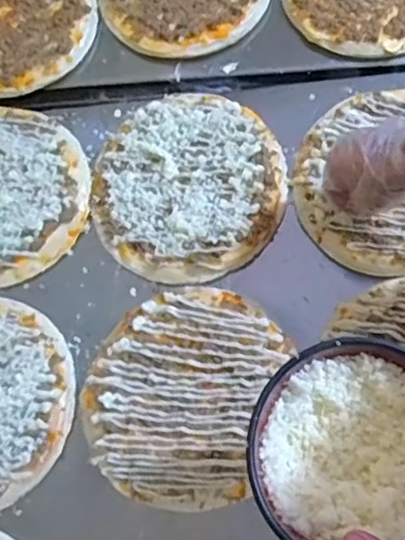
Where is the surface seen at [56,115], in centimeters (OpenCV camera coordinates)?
(-16.0, -17.4, 70.3)

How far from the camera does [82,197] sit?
2.158 feet

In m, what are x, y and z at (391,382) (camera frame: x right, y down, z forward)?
(0.132, 0.078, 0.407)

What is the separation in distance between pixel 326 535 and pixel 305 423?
0.240 feet

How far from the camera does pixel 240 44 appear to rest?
2.315ft

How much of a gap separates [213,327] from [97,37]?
1.306ft

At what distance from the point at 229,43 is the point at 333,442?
18.99 inches

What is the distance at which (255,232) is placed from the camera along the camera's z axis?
1.982 feet

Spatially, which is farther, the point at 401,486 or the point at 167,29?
the point at 167,29

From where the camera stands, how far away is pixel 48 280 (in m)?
0.649

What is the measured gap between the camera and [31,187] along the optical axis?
2.156 feet

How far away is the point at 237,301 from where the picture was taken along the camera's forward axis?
23.09 inches

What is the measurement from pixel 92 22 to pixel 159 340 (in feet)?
1.340

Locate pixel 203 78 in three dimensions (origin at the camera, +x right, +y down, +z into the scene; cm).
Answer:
(0.4, -22.6, 71.5)

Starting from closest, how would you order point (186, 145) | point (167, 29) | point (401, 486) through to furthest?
point (401, 486), point (186, 145), point (167, 29)

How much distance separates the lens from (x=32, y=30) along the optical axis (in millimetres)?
742

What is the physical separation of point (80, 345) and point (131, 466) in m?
0.136

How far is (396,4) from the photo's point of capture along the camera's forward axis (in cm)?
68.0

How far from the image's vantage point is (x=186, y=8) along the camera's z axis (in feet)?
2.382

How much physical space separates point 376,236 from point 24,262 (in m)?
0.356

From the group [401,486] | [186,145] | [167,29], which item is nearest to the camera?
[401,486]
